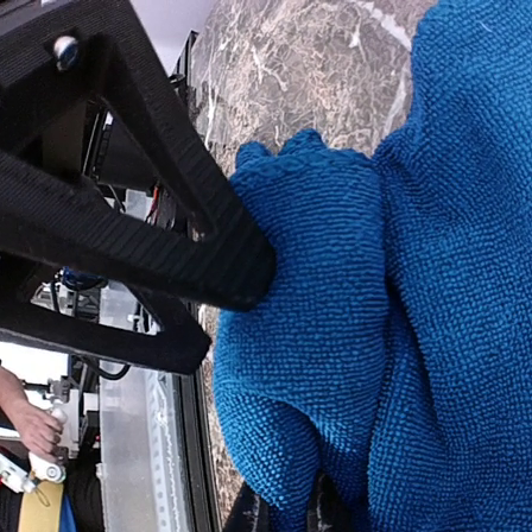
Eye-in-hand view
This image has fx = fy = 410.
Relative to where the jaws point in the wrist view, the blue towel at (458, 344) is 4.6 cm up.
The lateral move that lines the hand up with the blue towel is 3.3 cm to the right.
